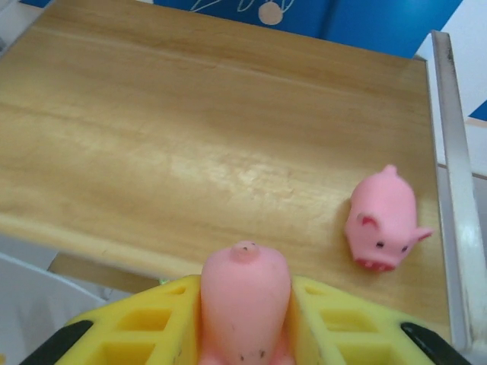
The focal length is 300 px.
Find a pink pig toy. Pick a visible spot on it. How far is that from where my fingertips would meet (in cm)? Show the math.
Where the fingertips would meet: at (246, 289), depth ≈ 9.4 cm
Pink pig toy: at (383, 232), depth ≈ 13.1 cm
Forward = object depth − fingertip depth = 13.1 − 9.4 = 3.7 cm
Right of the fingertips ≈ 6.1 cm
Down from the fingertips ≈ -1.2 cm
Straight-line distance = √(forward² + right² + down²) = √(3.7² + 6.1² + (-1.2)²) = 7.2 cm
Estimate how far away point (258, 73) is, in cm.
20.8
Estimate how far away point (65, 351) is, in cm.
5.4
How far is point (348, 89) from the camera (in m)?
0.207
